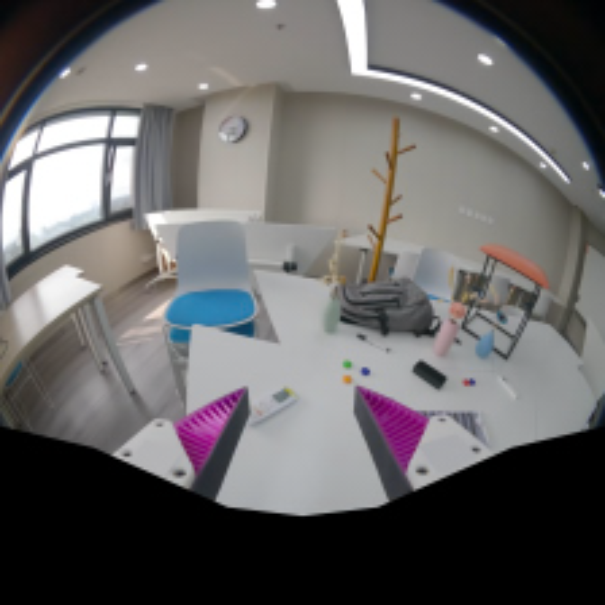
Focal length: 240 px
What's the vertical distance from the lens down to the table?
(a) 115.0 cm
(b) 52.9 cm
b
